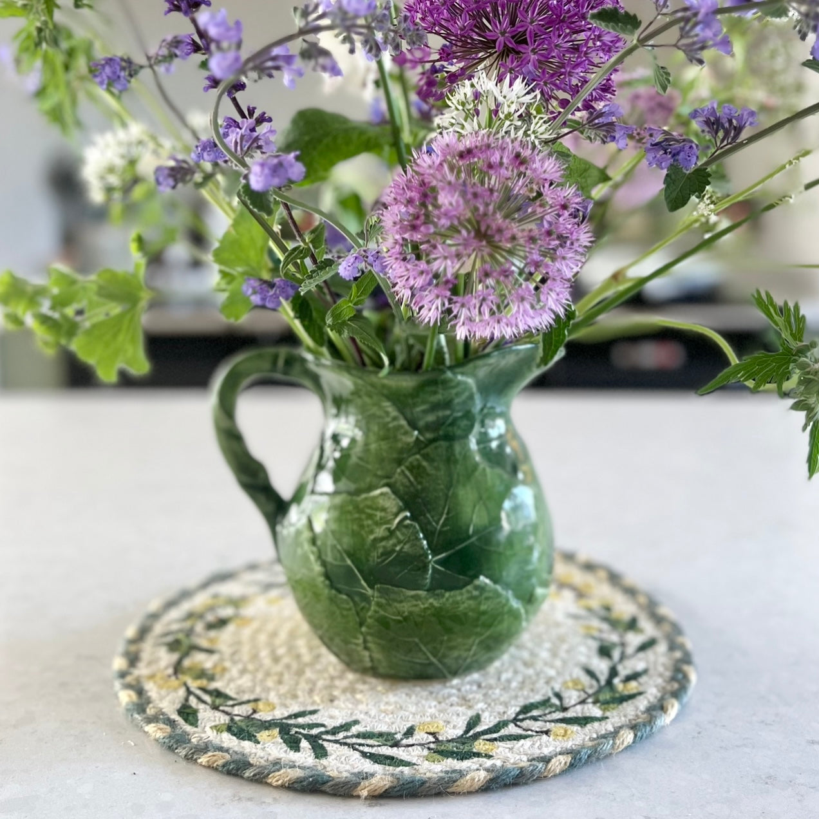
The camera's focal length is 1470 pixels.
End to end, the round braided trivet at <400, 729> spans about 373 mm.
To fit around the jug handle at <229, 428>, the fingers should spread 74 mm.
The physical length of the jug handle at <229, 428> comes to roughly 123 mm.
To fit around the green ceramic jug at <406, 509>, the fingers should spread 235 mm.
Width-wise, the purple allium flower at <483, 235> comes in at 113 mm.
